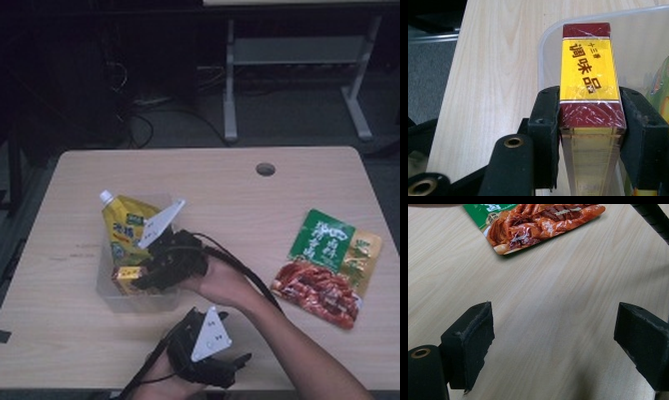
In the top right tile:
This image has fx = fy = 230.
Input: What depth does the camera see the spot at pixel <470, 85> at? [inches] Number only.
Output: 10.4
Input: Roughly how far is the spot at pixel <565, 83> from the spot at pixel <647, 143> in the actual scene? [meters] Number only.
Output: 0.035
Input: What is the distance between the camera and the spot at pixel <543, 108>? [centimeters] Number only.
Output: 8.2
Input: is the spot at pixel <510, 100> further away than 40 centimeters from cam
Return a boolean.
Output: false
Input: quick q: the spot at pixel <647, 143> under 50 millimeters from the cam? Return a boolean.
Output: false
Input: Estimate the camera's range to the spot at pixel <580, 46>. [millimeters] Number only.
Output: 94
